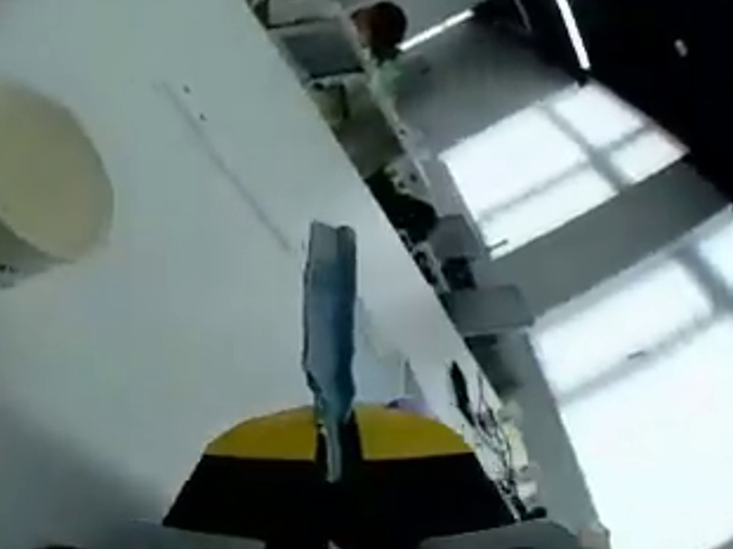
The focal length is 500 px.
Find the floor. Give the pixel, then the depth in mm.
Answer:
(677,368), 2233 mm

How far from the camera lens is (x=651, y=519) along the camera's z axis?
1.823 m

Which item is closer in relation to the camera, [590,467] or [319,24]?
[319,24]

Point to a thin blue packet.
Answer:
[333, 321]

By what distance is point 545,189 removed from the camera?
3693mm

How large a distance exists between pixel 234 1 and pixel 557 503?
7.822 feet

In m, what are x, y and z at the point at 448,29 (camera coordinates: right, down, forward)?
(1.077, -2.986, 5.590)

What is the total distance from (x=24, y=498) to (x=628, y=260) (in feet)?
10.460

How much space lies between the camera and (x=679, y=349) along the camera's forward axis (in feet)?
7.504

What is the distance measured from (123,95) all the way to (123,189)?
0.099 m

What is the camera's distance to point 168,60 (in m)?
0.454

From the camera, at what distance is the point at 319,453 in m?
0.097

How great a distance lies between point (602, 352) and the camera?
8.344 ft

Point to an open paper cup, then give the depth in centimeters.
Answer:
(3, 192), 12.4 centimeters

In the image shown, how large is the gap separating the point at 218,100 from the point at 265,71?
29.7cm

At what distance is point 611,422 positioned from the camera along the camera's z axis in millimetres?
2256

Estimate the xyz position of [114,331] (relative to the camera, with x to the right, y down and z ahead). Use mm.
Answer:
(-138, 35, 252)

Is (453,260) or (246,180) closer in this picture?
(246,180)

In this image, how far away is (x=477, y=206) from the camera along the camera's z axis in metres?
3.975

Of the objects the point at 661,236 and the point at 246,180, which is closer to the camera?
the point at 246,180
